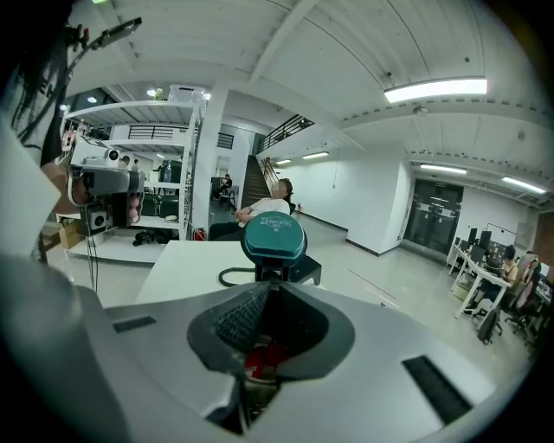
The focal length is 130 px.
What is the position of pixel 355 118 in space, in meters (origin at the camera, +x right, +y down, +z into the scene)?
(1.568, -1.998, 1.978)

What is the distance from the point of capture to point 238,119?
5.900 metres

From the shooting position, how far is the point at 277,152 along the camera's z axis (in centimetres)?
497.1

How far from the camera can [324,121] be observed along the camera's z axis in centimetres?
216.4

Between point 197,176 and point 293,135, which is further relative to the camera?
point 293,135

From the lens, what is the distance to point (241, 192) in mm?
3745

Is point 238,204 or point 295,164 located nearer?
point 238,204

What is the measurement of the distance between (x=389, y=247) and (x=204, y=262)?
440.9cm

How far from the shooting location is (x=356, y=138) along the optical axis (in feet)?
8.630

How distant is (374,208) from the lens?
2.863 metres

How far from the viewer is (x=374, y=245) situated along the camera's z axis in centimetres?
284.1

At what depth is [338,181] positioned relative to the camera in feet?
12.516

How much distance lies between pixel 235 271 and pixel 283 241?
37.9 centimetres

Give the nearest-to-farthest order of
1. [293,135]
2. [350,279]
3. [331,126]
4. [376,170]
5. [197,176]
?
[197,176] < [350,279] < [331,126] < [376,170] < [293,135]

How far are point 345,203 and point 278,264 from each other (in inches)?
160.23

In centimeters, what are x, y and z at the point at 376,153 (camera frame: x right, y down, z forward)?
(260.1, -169.2, 271.1)

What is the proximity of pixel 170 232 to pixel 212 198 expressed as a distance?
3481 mm
